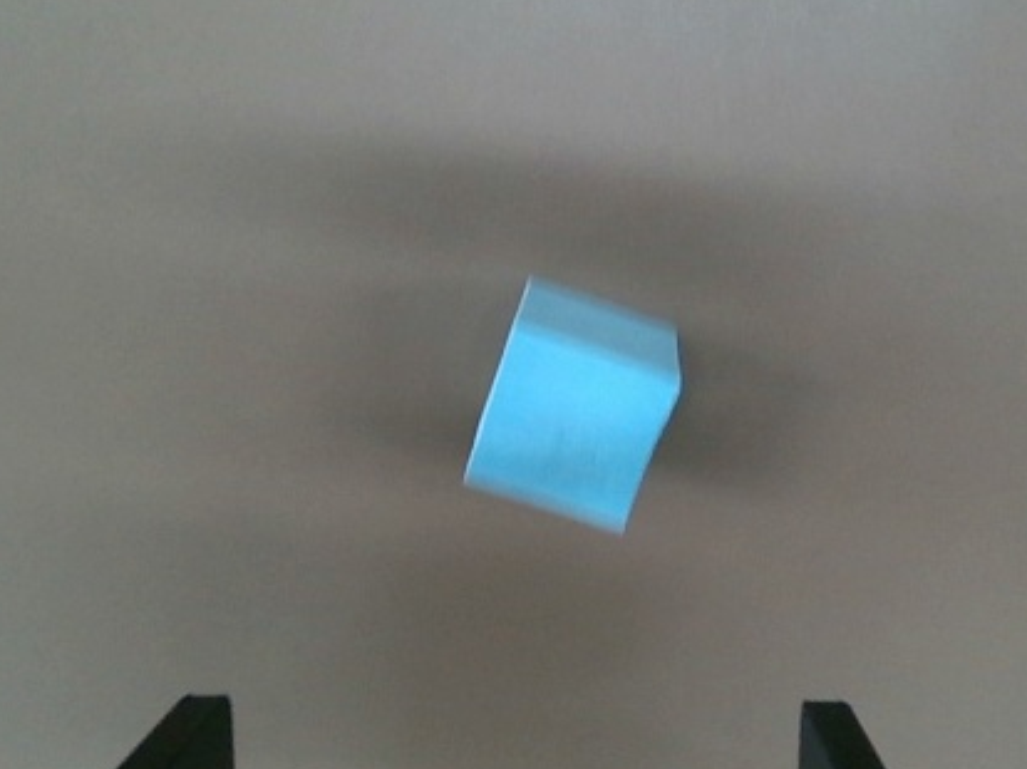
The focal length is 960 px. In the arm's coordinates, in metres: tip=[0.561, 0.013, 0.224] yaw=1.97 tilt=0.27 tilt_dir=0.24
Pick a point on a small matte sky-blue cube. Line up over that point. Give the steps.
Small matte sky-blue cube: pixel (586, 383)
Going straight down, the gripper lands at: (570, 358)
Offset right in the image ≈ 0.005 m
Offset up in the image ≈ -0.010 m
Image right, in the arm's axes = (cos(yaw), sin(yaw)) = (cos(1.97), sin(1.97)) = (-0.389, 0.921)
Image up, in the arm's axes = (-sin(yaw), cos(yaw)) = (-0.921, -0.389)
Move = offset right × image right + offset up × image up = 0.005 × (-0.389, 0.921) + (-0.010) × (-0.921, -0.389) = (0.007, 0.008) m
New position = tip + move = (0.561, 0.013) + (0.007, 0.008) = (0.568, 0.021) m
Length of the move = √(0.007² + 0.008²) = 0.011 m
Lined up to begin with (within 0.02 m)? 0.011 < 0.02, so yes
